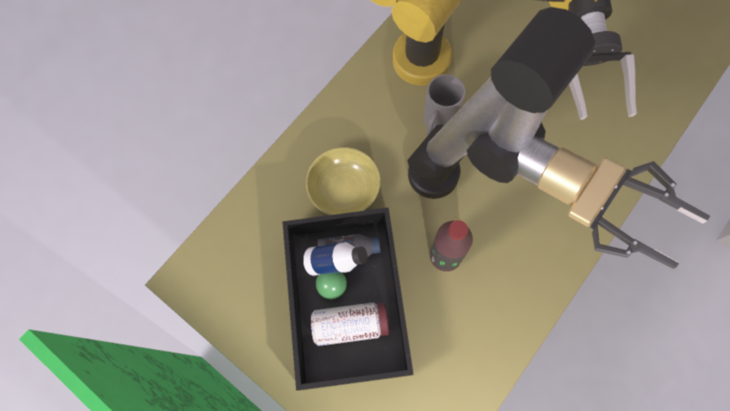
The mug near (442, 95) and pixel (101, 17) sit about 1.585 metres from each other.
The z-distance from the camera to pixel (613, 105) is 1.134 metres.
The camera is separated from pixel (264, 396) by 1.602 metres.
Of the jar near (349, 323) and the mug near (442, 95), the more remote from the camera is the mug.
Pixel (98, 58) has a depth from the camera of 2.002 metres.
